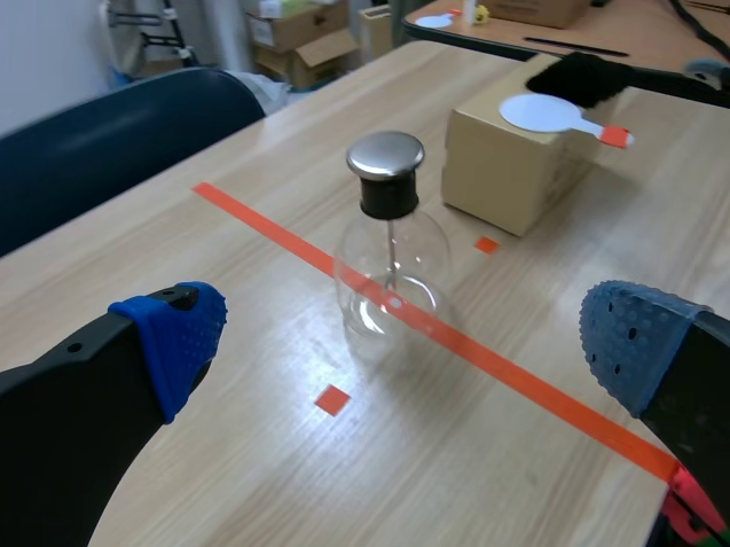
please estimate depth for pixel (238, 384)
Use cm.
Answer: 34.8
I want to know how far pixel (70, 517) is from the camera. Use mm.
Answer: 70
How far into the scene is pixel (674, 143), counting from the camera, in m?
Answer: 0.543
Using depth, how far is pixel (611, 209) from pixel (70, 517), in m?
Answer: 0.512
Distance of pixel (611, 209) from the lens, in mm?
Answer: 467
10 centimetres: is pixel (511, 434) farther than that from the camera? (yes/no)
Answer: yes
